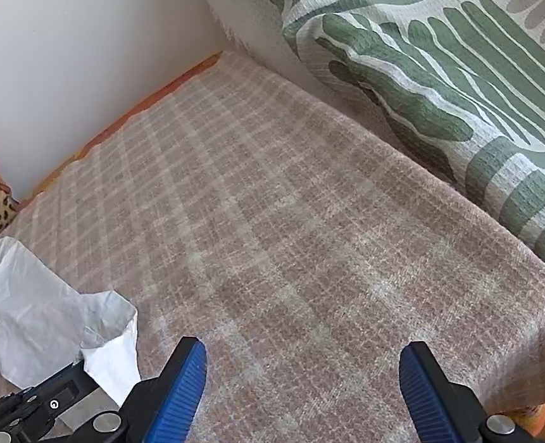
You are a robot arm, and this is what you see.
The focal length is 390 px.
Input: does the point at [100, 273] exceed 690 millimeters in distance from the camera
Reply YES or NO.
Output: NO.
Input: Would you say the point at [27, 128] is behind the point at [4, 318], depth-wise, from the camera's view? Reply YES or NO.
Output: YES.
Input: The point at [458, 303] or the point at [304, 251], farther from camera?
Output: The point at [304, 251].
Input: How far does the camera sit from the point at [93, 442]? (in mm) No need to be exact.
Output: Approx. 65 millimeters.
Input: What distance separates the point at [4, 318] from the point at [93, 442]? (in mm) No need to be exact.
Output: Approx. 384 millimeters.
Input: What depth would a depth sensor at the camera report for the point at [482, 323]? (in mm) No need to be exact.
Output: Approx. 198 millimeters.
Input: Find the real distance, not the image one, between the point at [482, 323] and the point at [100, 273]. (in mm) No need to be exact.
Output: Approx. 348 millimeters.
